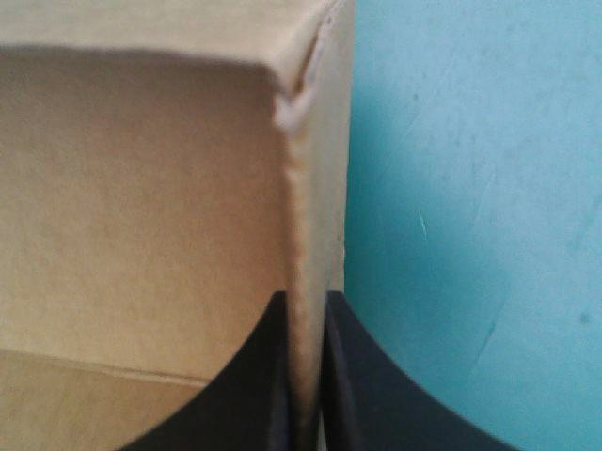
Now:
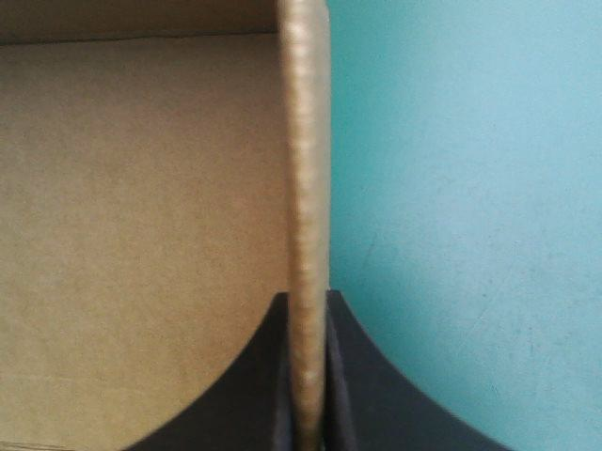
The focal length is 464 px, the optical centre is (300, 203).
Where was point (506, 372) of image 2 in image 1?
[439, 179]
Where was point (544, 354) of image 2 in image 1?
[490, 151]
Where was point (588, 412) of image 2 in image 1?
[542, 221]
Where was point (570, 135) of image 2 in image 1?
out of view
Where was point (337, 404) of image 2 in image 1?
on the gripper
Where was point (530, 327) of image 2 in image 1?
[476, 115]
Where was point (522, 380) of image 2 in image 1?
[459, 186]
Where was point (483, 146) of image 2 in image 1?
out of view
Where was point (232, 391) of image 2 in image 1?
on the gripper
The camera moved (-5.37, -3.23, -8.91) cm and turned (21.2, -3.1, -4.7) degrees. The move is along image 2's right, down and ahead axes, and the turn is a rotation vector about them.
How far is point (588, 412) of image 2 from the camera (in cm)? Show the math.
Same point in image 1: (542, 221)
Lens distortion: small
Without the rotation = (542, 221) rotated by (-21.2, 3.1, 4.7) degrees = (591, 432)
Shift in y = 432 − 412 = 20 px
Pixels from centre = 432 − 203 = 229 px
Depth = (focal length × move down − pixels from centre × move ahead) / shift = (464 × (-3.23) − 229 × (-8.91)) / 20 = (-1498.72 − (-2040.39)) / 20 = 541.67 / 20 = 27.1 cm
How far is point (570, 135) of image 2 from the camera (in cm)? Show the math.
Same point in image 1: out of view, so can't triangulate
Estimated depth ≈ 32.1 cm
